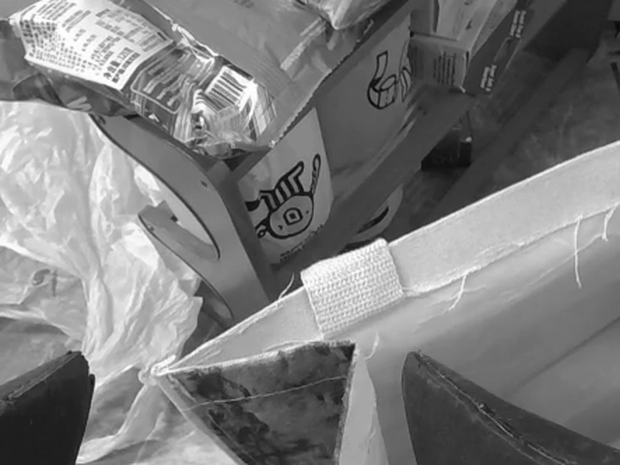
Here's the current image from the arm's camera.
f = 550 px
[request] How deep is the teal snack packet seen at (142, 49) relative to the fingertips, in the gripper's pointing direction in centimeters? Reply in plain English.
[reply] Roughly 14.3 cm.
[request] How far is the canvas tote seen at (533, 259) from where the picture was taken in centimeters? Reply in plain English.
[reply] Approximately 22.6 cm.
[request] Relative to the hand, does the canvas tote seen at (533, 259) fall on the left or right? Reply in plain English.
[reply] That's right.
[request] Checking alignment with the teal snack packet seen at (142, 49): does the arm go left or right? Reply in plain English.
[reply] I'd say left.
